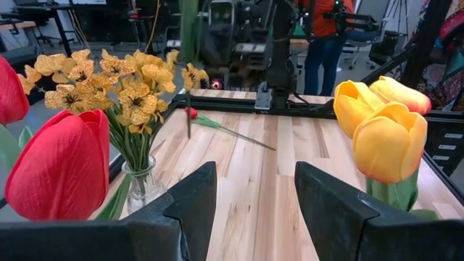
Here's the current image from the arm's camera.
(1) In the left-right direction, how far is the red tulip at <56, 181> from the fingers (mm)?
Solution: left 71
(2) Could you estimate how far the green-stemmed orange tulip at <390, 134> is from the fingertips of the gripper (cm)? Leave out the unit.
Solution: 6.2
